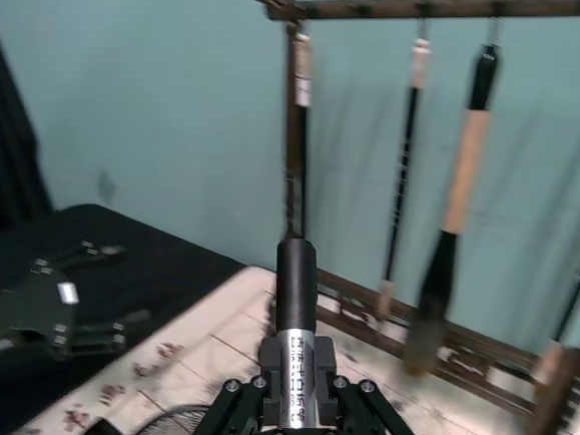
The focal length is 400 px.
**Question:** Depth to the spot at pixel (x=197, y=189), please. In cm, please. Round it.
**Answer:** 56

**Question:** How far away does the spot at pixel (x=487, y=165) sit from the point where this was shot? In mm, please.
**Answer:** 359

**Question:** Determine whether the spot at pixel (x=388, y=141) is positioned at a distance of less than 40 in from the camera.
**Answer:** Yep.

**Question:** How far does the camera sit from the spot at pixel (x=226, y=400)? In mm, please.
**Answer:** 131

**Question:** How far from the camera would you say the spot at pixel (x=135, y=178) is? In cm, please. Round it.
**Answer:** 63

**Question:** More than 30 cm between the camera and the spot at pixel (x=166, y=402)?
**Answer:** Yep.

